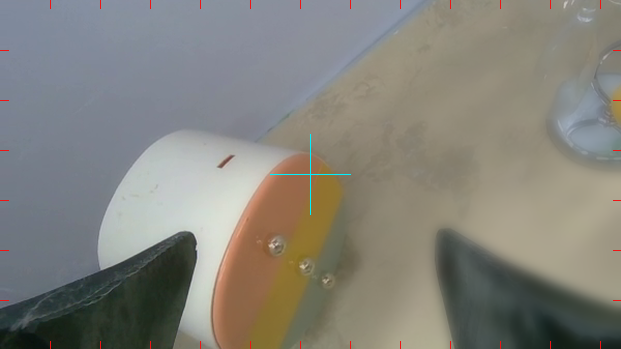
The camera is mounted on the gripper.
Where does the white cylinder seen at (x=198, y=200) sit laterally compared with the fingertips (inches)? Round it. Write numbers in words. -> left: five inches
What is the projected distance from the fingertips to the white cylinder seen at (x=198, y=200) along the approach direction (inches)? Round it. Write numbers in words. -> six inches
